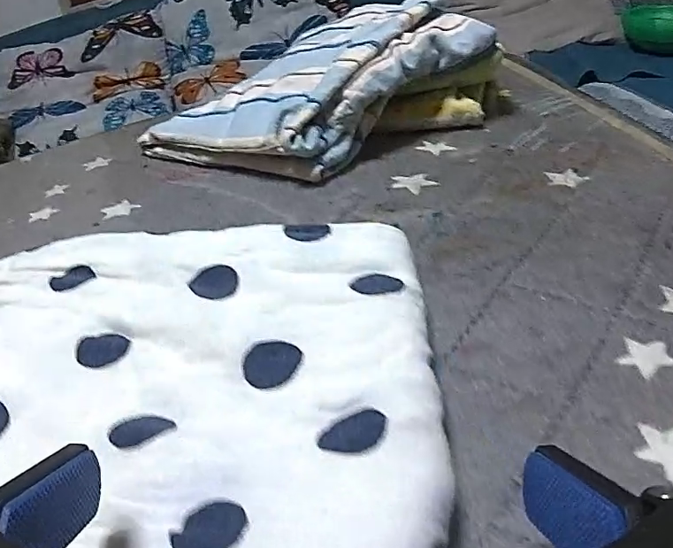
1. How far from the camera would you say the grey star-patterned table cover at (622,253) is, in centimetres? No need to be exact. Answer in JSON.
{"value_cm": 28}
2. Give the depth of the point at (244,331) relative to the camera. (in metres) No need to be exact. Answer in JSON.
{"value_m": 0.23}
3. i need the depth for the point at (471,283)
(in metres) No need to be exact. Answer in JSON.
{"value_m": 0.28}
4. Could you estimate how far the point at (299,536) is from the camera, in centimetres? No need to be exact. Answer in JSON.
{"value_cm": 15}
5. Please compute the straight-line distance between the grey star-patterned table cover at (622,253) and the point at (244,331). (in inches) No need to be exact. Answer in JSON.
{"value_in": 7}
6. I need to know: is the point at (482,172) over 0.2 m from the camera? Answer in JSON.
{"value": true}
